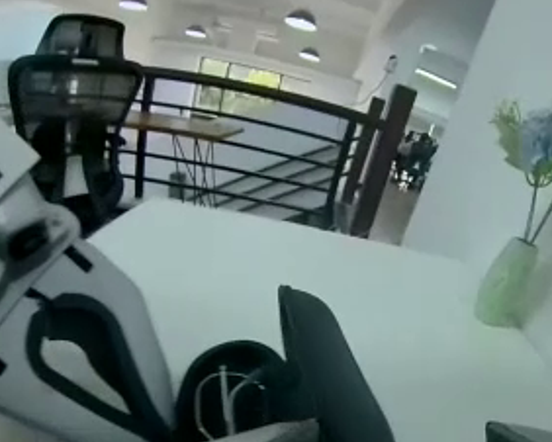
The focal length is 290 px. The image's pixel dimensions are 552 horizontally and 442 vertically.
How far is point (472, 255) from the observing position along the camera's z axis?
1.577 ft

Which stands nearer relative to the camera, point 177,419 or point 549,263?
point 177,419

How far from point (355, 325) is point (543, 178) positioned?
0.831 feet

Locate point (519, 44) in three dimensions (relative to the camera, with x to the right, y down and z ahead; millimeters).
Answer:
(472, -428, 470)

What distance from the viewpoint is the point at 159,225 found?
46.2 centimetres

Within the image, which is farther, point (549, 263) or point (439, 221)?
point (439, 221)

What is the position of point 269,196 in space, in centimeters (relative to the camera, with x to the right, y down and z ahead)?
(-5.6, -19.3, 248.4)

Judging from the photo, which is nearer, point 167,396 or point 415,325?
point 167,396

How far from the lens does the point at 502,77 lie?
1.698 feet

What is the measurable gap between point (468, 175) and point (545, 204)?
0.28m

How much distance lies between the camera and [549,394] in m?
0.18

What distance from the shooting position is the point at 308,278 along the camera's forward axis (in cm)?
37.7

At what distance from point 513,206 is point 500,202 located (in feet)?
0.15

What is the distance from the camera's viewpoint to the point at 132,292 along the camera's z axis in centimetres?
16.8

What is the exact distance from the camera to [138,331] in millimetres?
160

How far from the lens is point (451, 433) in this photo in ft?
0.55

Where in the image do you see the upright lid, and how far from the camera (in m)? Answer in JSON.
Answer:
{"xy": [339, 417], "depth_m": 0.091}

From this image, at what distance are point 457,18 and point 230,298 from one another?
3.79 meters

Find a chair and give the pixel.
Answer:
(73,112)
